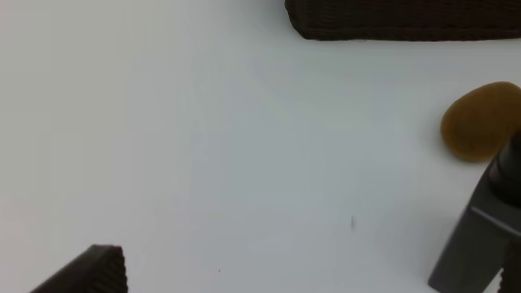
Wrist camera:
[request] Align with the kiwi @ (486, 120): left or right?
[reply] right
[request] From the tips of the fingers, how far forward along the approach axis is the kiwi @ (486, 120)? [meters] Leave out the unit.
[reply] 0.340
